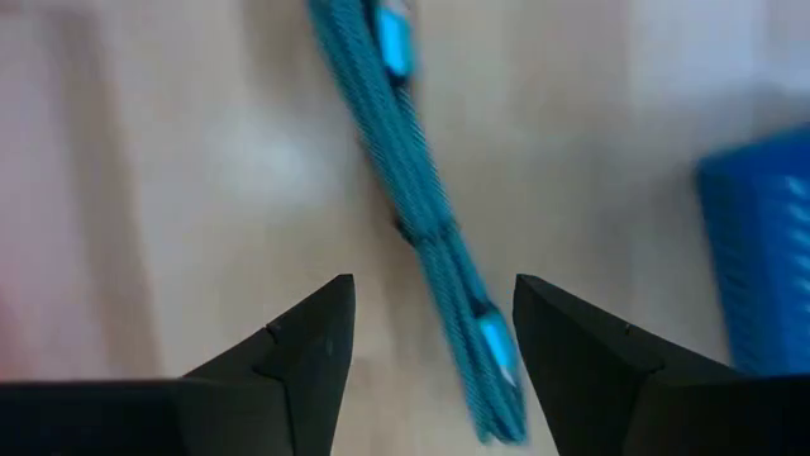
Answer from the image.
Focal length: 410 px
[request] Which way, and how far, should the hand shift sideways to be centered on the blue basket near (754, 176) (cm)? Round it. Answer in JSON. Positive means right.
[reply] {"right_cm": 9}
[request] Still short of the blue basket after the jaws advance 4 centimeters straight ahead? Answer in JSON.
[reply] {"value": false}
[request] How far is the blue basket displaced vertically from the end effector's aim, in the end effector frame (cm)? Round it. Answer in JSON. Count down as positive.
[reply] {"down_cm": -3}
